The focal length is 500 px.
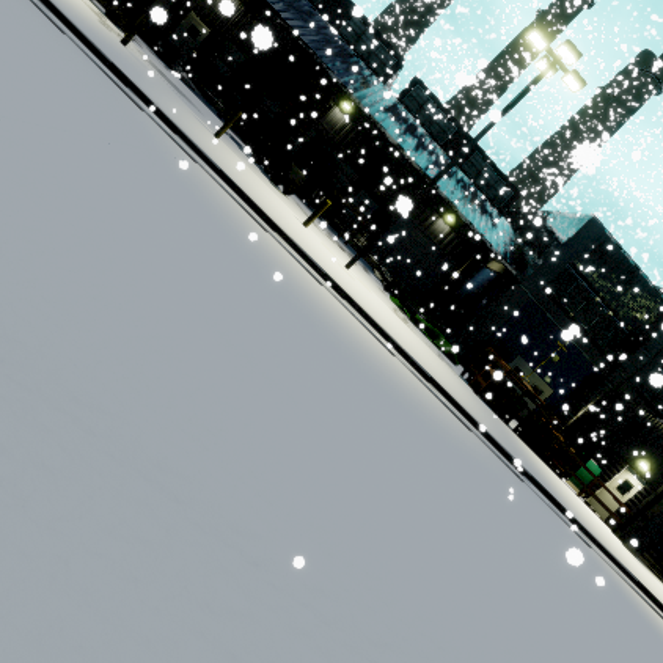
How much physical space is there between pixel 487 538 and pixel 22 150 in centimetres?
770

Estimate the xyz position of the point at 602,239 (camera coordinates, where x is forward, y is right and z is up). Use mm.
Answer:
(24760, 14017, 4772)

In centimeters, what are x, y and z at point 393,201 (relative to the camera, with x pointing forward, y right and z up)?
(3163, 406, 838)

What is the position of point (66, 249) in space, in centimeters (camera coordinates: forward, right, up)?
(442, -224, 72)

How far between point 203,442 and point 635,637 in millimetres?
11169

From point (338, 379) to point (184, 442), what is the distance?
4.22m

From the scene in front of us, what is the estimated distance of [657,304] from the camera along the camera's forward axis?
1007 inches

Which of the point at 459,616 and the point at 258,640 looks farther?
the point at 459,616

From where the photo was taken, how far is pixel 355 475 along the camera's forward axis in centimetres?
553

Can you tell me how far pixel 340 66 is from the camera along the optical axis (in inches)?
1009

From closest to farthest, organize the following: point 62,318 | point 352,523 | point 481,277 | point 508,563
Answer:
point 62,318, point 352,523, point 508,563, point 481,277

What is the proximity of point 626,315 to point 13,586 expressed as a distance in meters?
29.2

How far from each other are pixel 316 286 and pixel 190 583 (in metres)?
9.57

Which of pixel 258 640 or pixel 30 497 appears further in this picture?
pixel 258 640

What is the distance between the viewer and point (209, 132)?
1623 cm

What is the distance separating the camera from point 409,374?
42.3ft

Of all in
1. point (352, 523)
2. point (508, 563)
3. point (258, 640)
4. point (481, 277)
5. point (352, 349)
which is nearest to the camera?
point (258, 640)

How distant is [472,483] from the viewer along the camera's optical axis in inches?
368

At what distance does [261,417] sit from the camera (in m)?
4.85

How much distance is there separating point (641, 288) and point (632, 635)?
20.2 metres

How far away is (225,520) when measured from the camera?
3386mm

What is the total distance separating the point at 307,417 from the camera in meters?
5.69

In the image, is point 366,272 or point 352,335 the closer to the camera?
point 352,335
